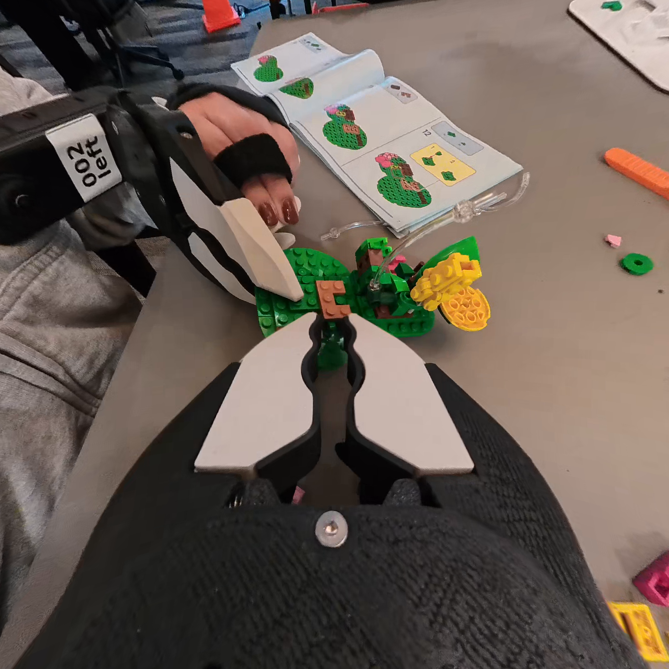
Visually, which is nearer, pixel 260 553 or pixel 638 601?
pixel 260 553

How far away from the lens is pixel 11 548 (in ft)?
0.47

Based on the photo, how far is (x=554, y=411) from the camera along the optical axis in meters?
0.15

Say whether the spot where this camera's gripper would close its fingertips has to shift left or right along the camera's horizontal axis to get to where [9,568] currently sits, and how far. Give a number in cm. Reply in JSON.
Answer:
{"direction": "left", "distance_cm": 16.9}

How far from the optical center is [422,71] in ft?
1.04

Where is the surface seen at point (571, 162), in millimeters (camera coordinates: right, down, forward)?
(195, -141, 230)

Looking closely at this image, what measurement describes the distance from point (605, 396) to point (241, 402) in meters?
0.19

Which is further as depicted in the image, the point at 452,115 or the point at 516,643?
the point at 452,115

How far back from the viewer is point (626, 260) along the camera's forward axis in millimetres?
183

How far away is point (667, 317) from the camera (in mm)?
167

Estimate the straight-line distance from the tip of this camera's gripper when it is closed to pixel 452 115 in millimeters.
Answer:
272

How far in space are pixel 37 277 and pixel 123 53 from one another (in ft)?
9.85

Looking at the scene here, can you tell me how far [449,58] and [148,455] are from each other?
465 millimetres

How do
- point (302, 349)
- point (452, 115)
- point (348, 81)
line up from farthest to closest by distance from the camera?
point (348, 81) > point (452, 115) > point (302, 349)

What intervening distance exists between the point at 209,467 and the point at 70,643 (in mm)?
29

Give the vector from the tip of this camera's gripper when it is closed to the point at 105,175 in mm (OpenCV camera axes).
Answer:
(-142, -90, 29)

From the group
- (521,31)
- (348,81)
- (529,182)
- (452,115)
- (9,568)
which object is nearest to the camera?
(9,568)

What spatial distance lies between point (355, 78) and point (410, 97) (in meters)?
0.07

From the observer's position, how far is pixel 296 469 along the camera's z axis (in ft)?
0.23

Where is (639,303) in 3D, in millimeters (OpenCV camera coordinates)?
(188, -19, 173)

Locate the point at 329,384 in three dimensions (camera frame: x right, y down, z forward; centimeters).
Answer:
(-0.3, 3.1, 17.5)

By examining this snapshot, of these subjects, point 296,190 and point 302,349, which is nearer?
point 302,349

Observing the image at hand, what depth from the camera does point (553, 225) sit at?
206mm

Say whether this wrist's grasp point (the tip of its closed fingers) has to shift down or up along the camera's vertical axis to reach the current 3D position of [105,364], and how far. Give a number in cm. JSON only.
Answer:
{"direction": "down", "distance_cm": 2.9}

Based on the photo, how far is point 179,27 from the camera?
8.041 feet

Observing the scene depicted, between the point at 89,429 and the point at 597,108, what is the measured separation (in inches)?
19.14

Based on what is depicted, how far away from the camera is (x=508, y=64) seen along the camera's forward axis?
0.993ft
